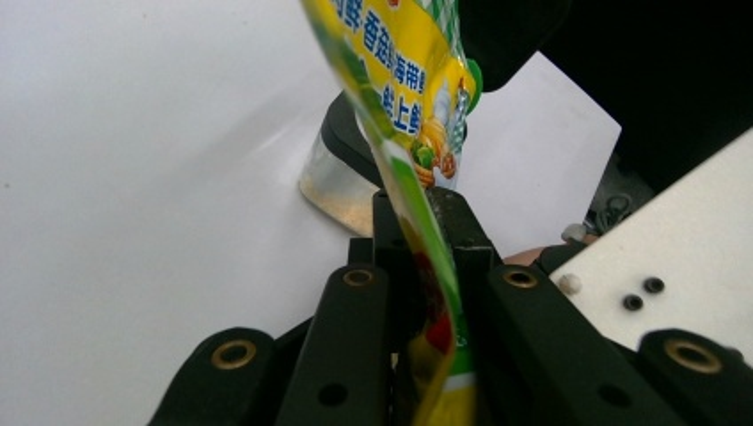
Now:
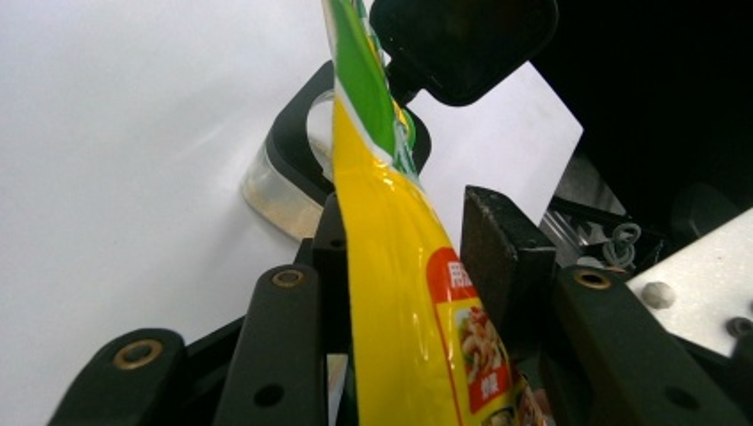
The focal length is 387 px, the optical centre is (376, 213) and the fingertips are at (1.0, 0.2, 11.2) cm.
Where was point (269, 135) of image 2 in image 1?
[324, 124]
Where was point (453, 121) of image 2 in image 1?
[488, 124]
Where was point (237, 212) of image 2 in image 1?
[295, 205]
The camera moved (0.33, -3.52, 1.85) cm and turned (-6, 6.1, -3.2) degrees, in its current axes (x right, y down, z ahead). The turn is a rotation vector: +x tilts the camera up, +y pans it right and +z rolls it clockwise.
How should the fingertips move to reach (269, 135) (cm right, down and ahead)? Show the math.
Same point in image 1: (324, 124)
Lens distortion: small
With the camera's turn undone = (324, 124) rotated by (6, -6.1, 3.2) degrees = (285, 74)
Shift in y = 74 - 135 = -61 px
Pixels from centre = 74 - 213 = -139 px
Depth = (focal length * move down - pixels from centre * move ahead) / shift = (387 * (-3.52) - (-139) * 1.85) / (-61) = (-1362.24 - (-257.15)) / (-61) = -1105.09 / (-61) = 18.1 cm
Right of the camera = (x - centre x) * depth / focal length = (269 - 376) * 18.1 / 387 = -5.0 cm
Down from the camera = (y - centre y) * depth / focal length = (135 - 213) * 18.1 / 387 = -3.6 cm
Offset = (right, down, depth) - fingertips = (-5.0, -3.6, 18.1) - (1.0, 0.2, 11.2) = (-6.0, -3.8, 6.9) cm
If I closed now, would that point be between the fingertips? no
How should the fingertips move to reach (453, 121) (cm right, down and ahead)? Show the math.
Same point in image 1: (488, 124)
Lens distortion: small
With the camera's turn undone = (488, 124) rotated by (6, -6.1, 3.2) degrees = (453, 88)
Shift in y = 88 - 121 = -33 px
Pixels from centre = 88 - 213 = -125 px
Depth = (focal length * move down - pixels from centre * move ahead) / shift = (387 * (-3.52) - (-125) * 1.85) / (-33) = (-1362.24 - (-231.25)) / (-33) = -1130.99 / (-33) = 34.3 cm
Right of the camera = (x - centre x) * depth / focal length = (453 - 376) * 34.3 / 387 = 6.8 cm
Down from the camera = (y - centre y) * depth / focal length = (121 - 213) * 34.3 / 387 = -8.2 cm
Offset = (right, down, depth) - fingertips = (6.8, -8.2, 34.3) - (1.0, 0.2, 11.2) = (5.8, -8.4, 23.1) cm
If I closed now, would that point be between the fingertips? no
